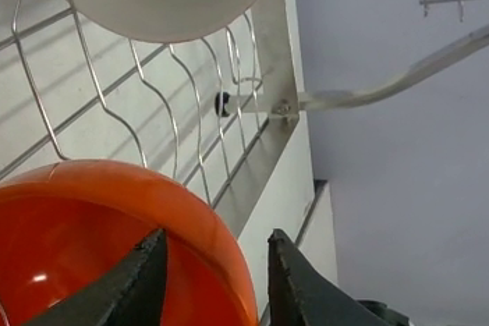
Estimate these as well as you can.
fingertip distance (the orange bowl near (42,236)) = 3 inches.
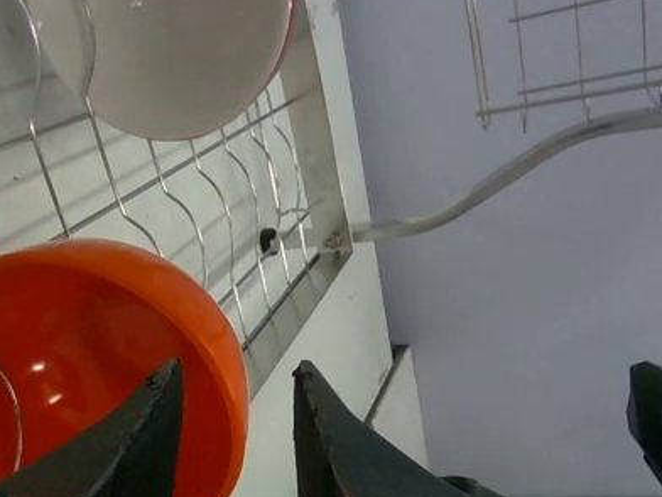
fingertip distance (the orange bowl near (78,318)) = 4 inches.
